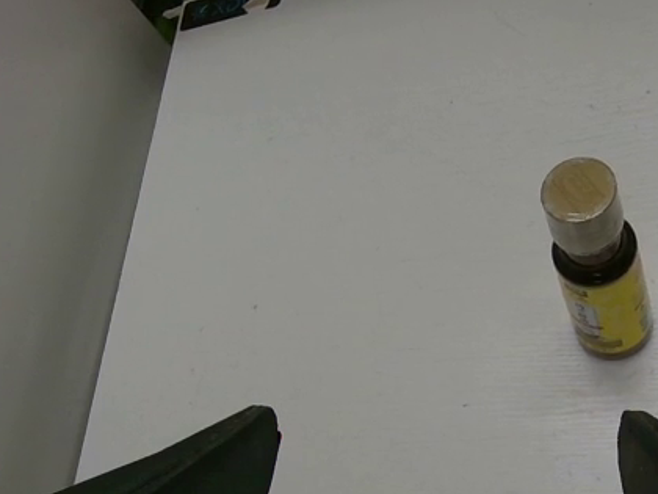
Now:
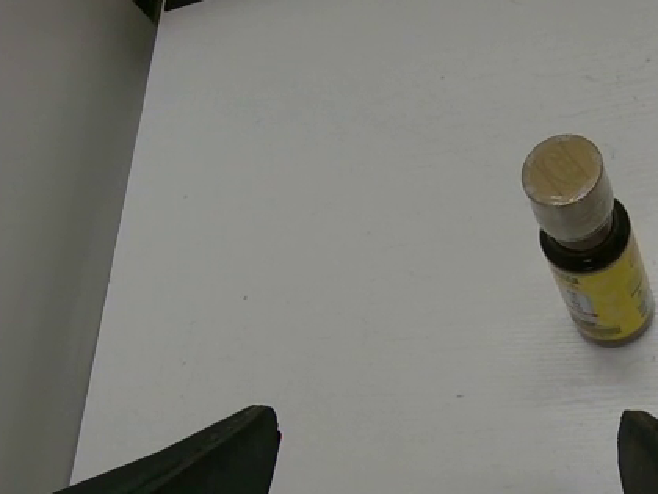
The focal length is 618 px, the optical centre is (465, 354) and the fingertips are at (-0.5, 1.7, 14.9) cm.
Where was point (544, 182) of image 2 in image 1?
[562, 200]
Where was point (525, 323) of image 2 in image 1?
[530, 336]
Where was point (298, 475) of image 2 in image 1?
[302, 480]
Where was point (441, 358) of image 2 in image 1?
[447, 368]
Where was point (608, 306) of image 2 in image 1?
[613, 319]
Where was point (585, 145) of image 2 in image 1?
[600, 167]
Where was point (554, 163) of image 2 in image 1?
[571, 183]
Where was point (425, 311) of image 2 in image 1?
[432, 323]
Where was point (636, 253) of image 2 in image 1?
[640, 270]
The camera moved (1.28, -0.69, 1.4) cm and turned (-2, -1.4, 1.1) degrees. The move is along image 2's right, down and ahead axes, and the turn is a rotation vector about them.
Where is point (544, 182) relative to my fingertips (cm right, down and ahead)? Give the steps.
Same point in image 1: (562, 200)
Lens distortion: small
With the camera's turn undone = (562, 200) rotated by (2, 1.4, -1.1) degrees = (575, 174)
Parallax in x = 575 - 544 = 31 px
Pixels from centre = 575 - 465 = 110 px
Depth = (focal length * move right - pixels from centre * move ahead) / parallax = (618 * 1.28 - 110 * 1.4) / 31 = (791.04 - 154) / 31 = 637.04 / 31 = 20.5 cm
Right of the camera = (x - centre x) * depth / focal length = (544 - 465) * 20.5 / 618 = 2.6 cm
Down from the camera = (y - centre y) * depth / focal length = (182 - 354) * 20.5 / 618 = -5.7 cm
Offset = (right, down, depth) - fingertips = (2.6, -5.7, 20.5) - (-0.5, 1.7, 14.9) = (3.1, -7.4, 5.6) cm
Would closing now pinch that exact spot? no
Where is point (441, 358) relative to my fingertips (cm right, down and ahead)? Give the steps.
Same point in image 1: (447, 368)
Lens distortion: small
With the camera's turn undone = (447, 368) rotated by (2, 1.4, -1.1) degrees = (462, 347)
Parallax in x = 462 - 441 = 21 px
Pixels from centre = 462 - 465 = -3 px
Depth = (focal length * move right - pixels from centre * move ahead) / parallax = (618 * 1.28 - (-3) * 1.4) / 21 = (791.04 - (-4.2)) / 21 = 795.24 / 21 = 37.9 cm
Right of the camera = (x - centre x) * depth / focal length = (441 - 465) * 37.9 / 618 = -1.5 cm
Down from the camera = (y - centre y) * depth / focal length = (358 - 354) * 37.9 / 618 = 0.2 cm
Offset = (right, down, depth) - fingertips = (-1.5, 0.2, 37.9) - (-0.5, 1.7, 14.9) = (-1.0, -1.5, 23.0) cm
Would closing now pinch that exact spot? no
